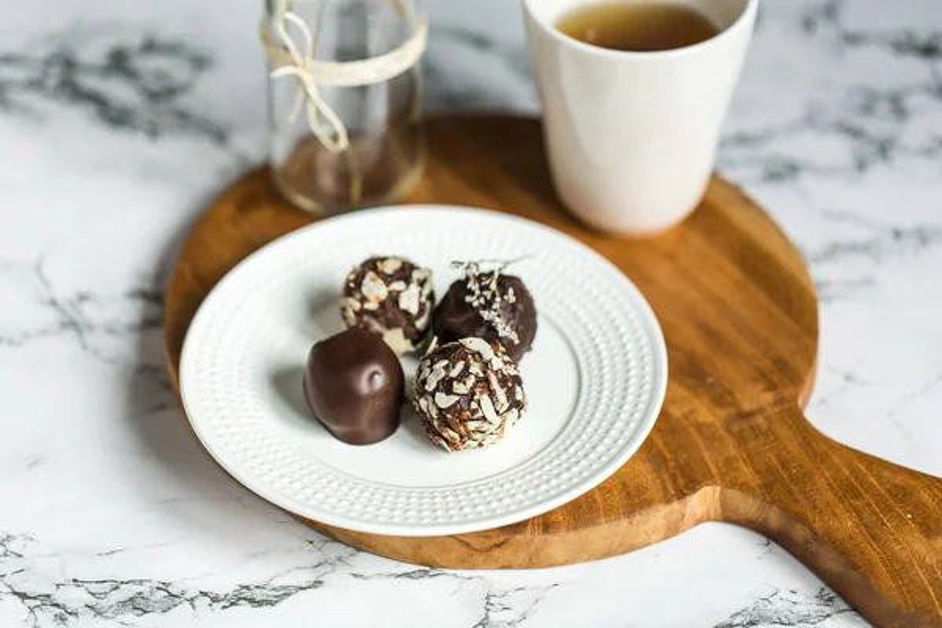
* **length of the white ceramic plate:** 16.5 centimetres
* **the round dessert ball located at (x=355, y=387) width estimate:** 3.2 centimetres
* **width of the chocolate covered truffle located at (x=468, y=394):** 3.6 centimetres
